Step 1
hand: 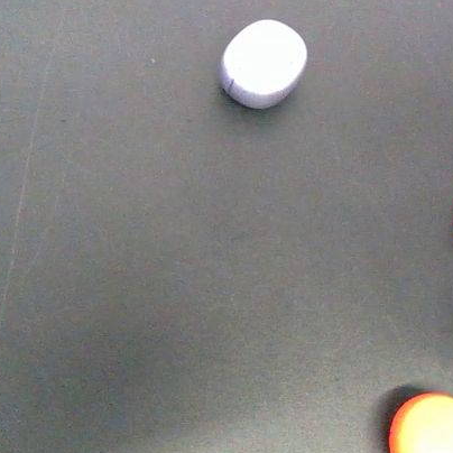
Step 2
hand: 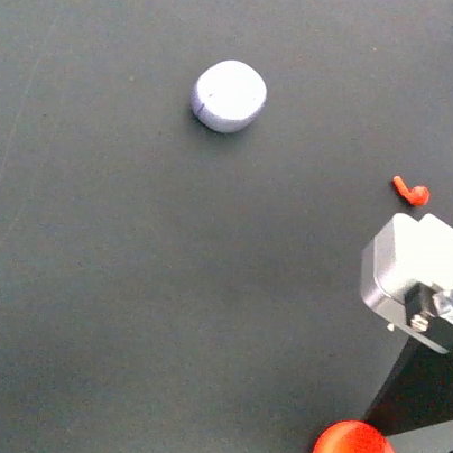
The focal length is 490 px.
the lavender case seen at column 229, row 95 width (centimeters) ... 5
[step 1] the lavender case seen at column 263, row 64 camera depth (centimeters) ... 29
